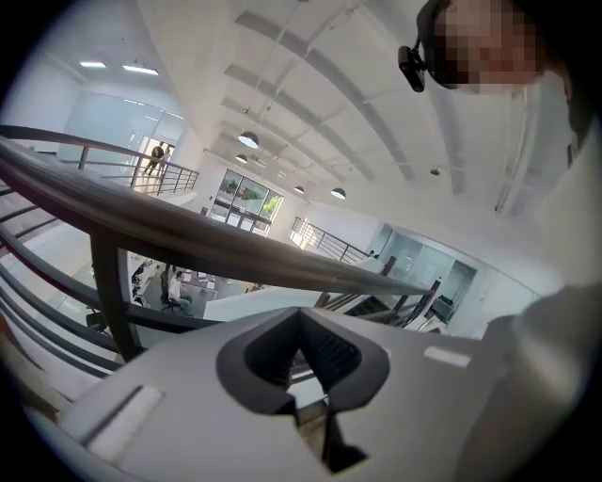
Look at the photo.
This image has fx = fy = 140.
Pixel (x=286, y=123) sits 3.6 m from the camera.
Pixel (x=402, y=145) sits 2.6 m from the camera.
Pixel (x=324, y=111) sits 2.7 m from the camera.
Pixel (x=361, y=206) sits 4.8 m from the camera.
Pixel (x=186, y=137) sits 2.9 m from the camera.
